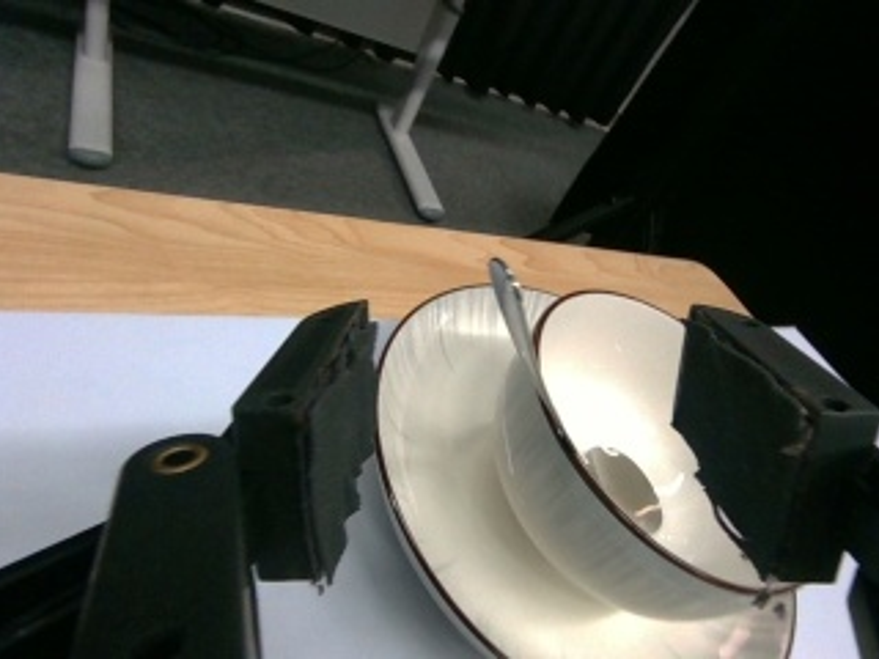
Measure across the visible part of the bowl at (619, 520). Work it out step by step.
True size: about 10.2 cm
Opposite edges: (550, 306), (682, 620)
Size in pixels = sqrt((682 - 550)^2 + (620 - 306)^2) = 341 px
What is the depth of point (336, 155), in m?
1.570
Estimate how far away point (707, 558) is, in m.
0.210
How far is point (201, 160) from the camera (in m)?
1.313
